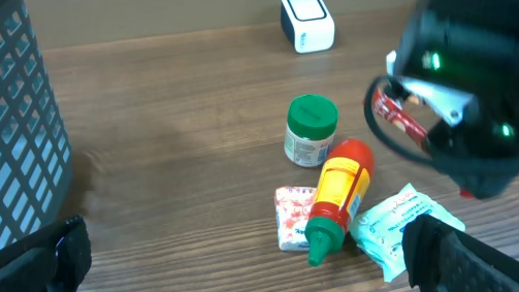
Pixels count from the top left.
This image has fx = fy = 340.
the green-lidded jar seen at 314,110 L/R of the gripper ... right
the green-lidded jar seen at 314,110 offset from the jaw tips along pointing direction ... 334 millimeters
